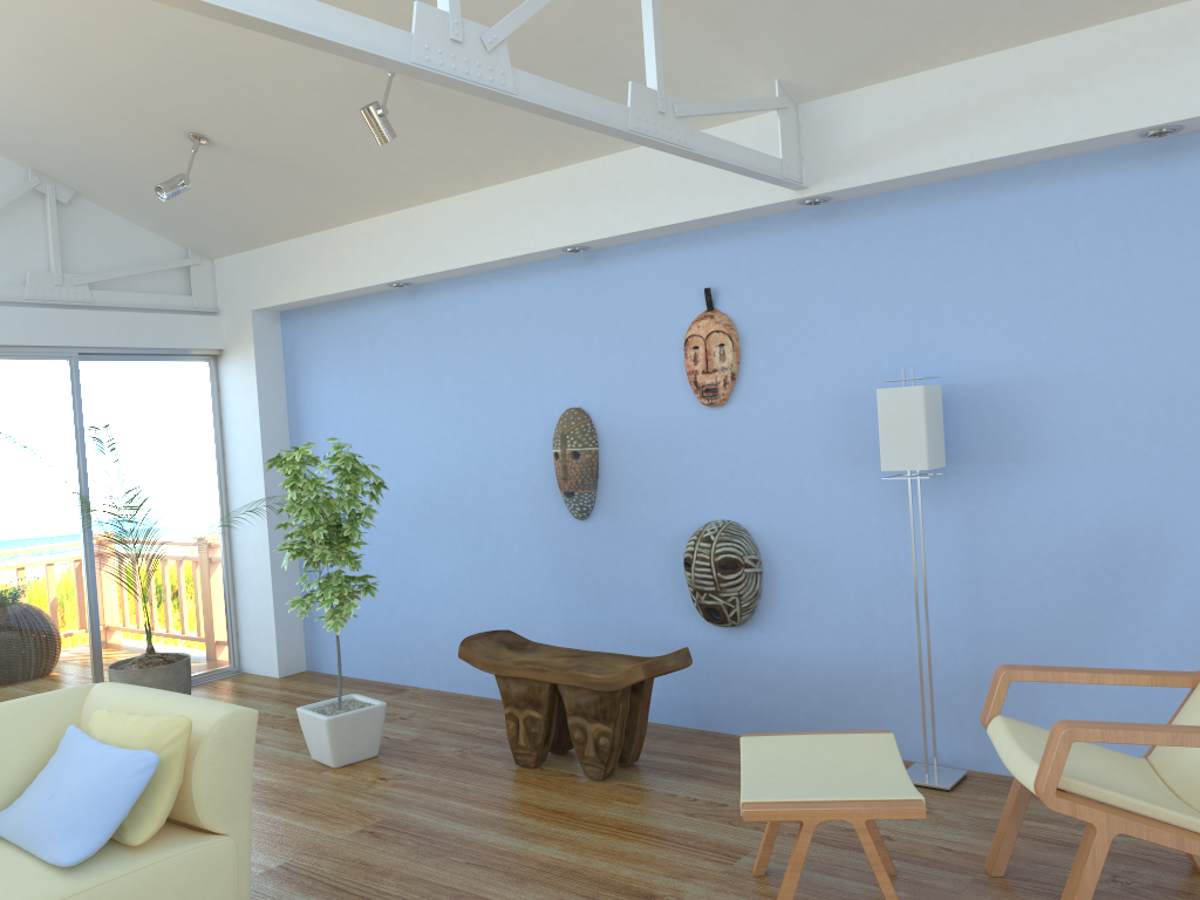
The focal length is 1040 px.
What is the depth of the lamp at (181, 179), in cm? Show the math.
Edge pixels: (204, 136), (162, 200)
Actual size ≈ 36.2 cm
Apparent size = √((204 − 162)² + (200 − 136)²) = 77 px
Distance = focal length × actual size ÷ apparent size = 1040 × 36.2 ÷ 77 = 488.9 cm
